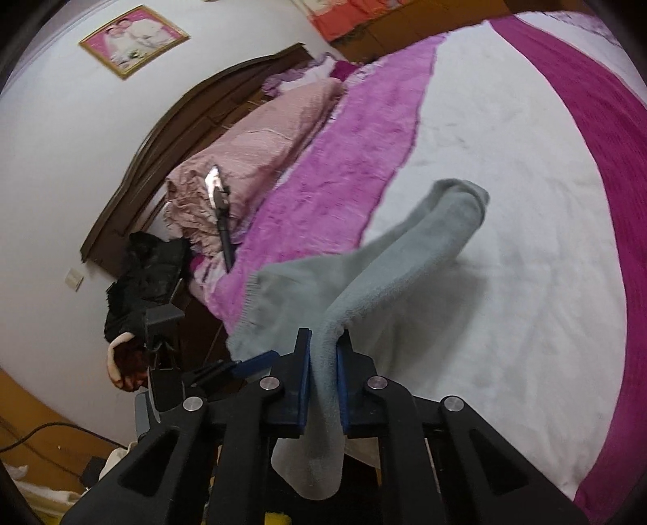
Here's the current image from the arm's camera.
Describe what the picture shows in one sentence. A black gripper holds a grey cloth beside a bed with a white, purple and magenta cover, a pink pillow and a dark wooden headboard, with a framed picture on the wall.
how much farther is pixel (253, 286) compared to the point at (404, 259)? 20.9cm.
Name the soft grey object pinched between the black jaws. It is a grey cloth, which looks like a towel.
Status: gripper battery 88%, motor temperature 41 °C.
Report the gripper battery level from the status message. 88%
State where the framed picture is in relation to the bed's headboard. The framed picture is on the wall above the headboard.
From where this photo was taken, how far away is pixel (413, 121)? 39.8cm.
